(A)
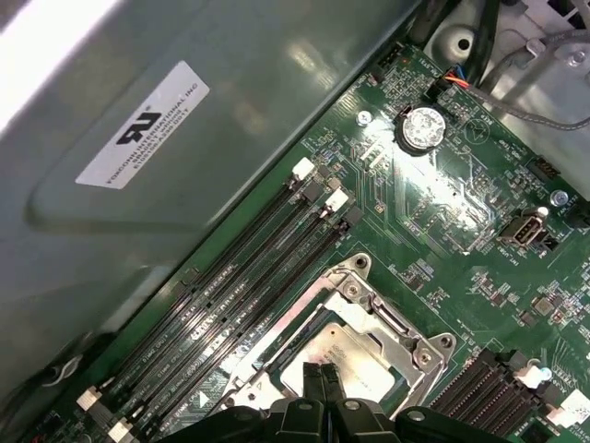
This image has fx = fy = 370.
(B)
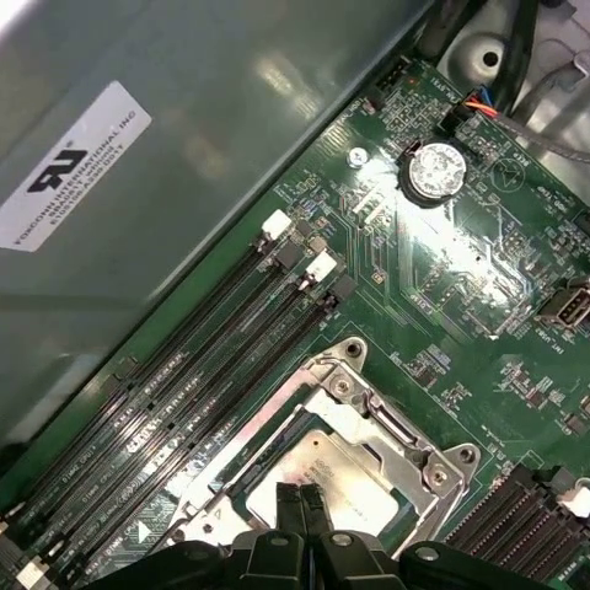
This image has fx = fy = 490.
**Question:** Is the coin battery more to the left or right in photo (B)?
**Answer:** Right

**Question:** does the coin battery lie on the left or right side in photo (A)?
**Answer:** Right

